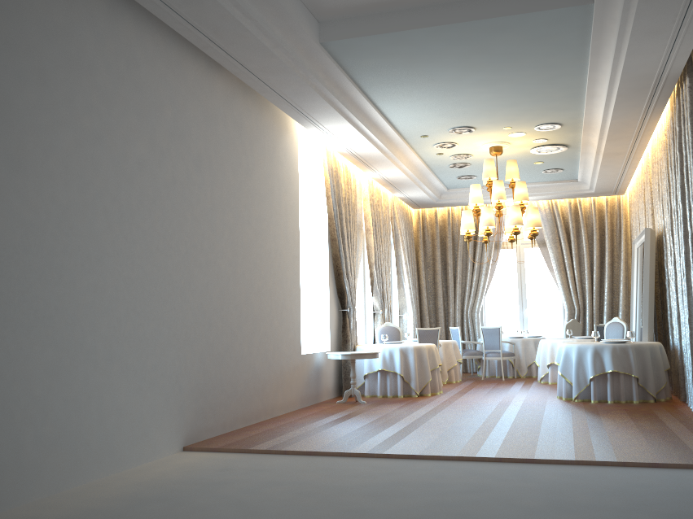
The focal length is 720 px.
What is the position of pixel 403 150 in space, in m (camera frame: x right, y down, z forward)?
(1.02, -1.95, 12.84)

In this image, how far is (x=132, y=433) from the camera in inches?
251

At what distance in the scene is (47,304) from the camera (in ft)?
17.7

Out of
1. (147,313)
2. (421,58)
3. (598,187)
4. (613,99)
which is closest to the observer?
(147,313)

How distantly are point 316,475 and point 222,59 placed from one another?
4472mm

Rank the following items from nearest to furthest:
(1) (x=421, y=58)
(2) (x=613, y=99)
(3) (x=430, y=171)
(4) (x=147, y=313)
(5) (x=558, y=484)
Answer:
(5) (x=558, y=484) → (4) (x=147, y=313) → (1) (x=421, y=58) → (2) (x=613, y=99) → (3) (x=430, y=171)

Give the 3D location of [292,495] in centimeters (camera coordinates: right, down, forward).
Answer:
(-39, 169, 523)

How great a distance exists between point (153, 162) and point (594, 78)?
5.76 metres

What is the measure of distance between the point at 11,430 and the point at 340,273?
7.59m

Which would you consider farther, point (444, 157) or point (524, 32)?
point (444, 157)

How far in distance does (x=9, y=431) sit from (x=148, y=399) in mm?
1752

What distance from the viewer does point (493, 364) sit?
1591 centimetres

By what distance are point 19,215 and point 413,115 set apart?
6929 millimetres

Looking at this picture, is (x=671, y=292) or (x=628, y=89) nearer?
(x=628, y=89)

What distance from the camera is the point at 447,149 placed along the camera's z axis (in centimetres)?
1308

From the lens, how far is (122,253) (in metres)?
6.34

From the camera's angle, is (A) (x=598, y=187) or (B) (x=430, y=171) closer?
(B) (x=430, y=171)

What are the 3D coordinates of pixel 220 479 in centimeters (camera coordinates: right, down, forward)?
(-101, 176, 581)

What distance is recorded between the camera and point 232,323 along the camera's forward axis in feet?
27.5

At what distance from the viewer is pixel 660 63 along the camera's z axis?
8.19 meters

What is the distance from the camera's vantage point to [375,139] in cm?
1149

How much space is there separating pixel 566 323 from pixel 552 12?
10625mm

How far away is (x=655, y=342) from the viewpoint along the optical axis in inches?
422
